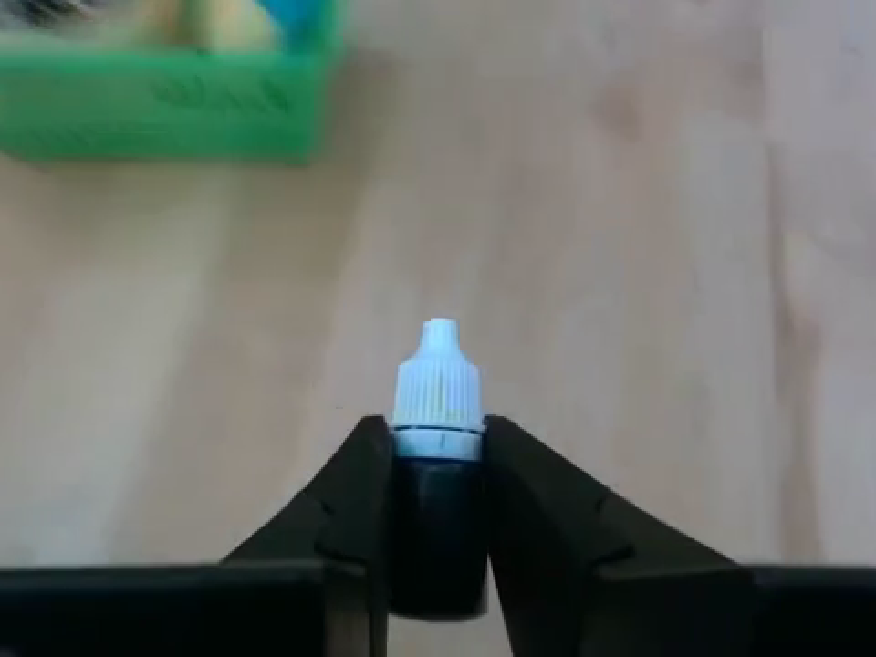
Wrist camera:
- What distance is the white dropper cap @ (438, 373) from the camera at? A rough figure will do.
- 10 cm.
